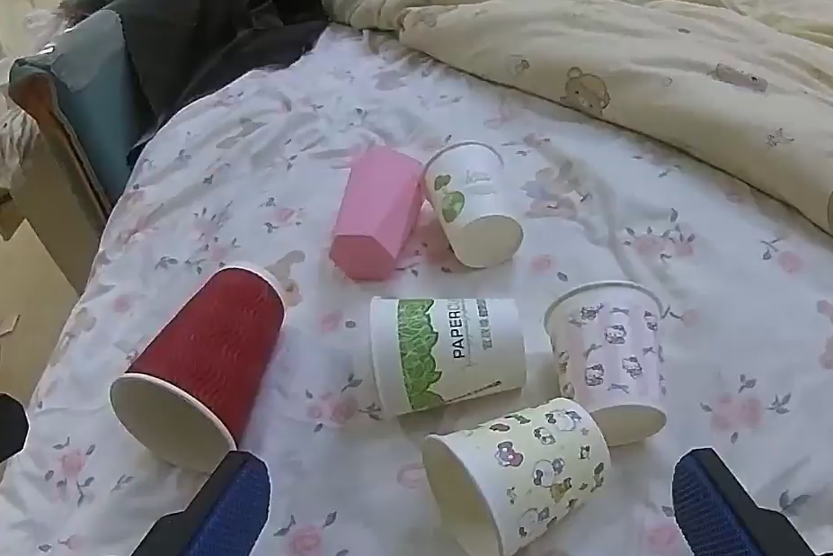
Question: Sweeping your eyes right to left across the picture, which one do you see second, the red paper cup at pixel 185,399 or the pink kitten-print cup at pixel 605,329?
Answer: the red paper cup

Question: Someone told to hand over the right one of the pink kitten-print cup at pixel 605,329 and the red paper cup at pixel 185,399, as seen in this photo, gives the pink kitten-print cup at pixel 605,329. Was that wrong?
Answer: no

